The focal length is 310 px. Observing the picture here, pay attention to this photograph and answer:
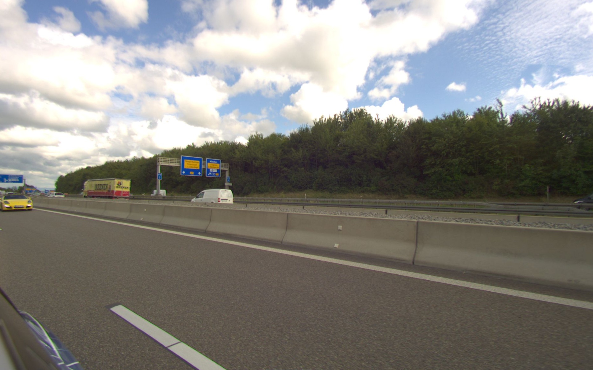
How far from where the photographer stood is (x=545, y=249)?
15.7ft

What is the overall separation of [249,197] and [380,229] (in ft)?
63.0

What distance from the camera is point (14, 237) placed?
399 inches

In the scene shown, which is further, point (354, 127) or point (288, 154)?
point (288, 154)

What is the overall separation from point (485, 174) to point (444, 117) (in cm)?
1000

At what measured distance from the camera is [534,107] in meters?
42.5

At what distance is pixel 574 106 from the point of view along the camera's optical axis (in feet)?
131

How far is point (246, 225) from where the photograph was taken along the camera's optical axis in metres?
9.39

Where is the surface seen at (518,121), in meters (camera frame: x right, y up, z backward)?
(30.37, 8.15, -41.36)

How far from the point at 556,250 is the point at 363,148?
50188mm

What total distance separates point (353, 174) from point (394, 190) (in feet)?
26.6

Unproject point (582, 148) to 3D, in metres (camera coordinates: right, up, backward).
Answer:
(33.83, 3.97, -35.83)

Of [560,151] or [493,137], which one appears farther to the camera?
[493,137]

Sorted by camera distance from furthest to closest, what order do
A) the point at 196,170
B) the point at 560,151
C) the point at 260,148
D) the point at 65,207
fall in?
1. the point at 260,148
2. the point at 196,170
3. the point at 560,151
4. the point at 65,207

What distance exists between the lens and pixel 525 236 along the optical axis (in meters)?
4.93

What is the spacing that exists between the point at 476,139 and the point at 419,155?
7593mm

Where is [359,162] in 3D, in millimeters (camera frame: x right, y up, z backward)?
(11732, 3555, -53614)

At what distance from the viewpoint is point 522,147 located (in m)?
42.0

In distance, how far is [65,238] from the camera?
32.5ft

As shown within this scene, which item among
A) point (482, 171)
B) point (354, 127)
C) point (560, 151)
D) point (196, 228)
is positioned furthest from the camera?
point (354, 127)

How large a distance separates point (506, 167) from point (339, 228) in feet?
145

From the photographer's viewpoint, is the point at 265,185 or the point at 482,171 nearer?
the point at 482,171

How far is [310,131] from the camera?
65.1 meters
